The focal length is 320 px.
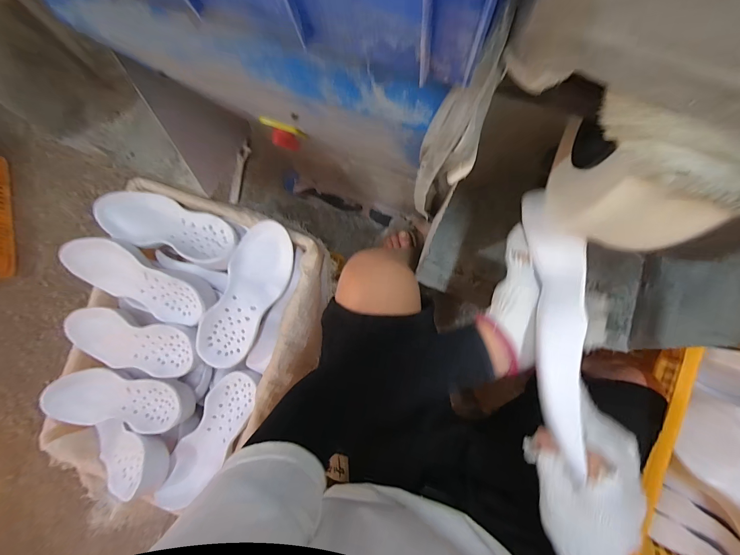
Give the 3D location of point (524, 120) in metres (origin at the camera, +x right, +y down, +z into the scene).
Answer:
(0.265, -0.269, 0.543)

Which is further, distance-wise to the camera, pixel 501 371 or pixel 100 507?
pixel 100 507

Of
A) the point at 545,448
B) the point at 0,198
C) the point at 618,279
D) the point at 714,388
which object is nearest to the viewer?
the point at 545,448

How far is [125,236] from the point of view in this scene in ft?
2.250

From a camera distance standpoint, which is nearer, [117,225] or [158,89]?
[158,89]

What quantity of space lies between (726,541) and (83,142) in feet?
5.105

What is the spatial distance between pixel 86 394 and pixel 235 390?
34.3cm

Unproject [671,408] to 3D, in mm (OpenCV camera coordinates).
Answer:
(443, 192, 465)

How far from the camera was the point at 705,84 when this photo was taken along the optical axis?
148 millimetres

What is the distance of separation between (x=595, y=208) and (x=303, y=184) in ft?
3.141

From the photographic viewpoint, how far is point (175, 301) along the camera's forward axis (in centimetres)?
67.7

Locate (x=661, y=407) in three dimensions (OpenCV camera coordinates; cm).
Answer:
(46.0, 20.5, 49.9)

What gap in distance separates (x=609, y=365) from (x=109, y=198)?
1048 mm

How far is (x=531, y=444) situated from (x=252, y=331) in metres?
0.530

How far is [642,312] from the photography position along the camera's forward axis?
1.859 feet

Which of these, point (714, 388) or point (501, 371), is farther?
point (714, 388)

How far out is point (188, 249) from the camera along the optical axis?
678mm

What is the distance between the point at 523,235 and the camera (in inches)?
14.80

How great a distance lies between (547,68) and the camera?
0.610 feet

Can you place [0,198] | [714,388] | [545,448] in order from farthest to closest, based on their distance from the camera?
[0,198] > [714,388] > [545,448]

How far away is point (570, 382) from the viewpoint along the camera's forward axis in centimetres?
27.2

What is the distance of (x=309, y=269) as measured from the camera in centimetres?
66.7

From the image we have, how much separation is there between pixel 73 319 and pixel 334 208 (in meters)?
0.719
